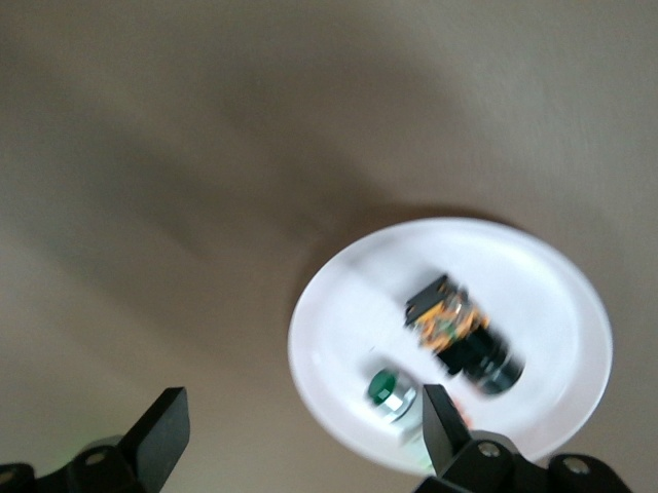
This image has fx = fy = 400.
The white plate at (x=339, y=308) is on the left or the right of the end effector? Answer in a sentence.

The white plate at (x=339, y=308) lies to the gripper's right.

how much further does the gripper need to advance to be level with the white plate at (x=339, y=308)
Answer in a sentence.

In the pointing direction, the distance still to close between the jaws and the white plate at (x=339, y=308) is 8.8 cm.

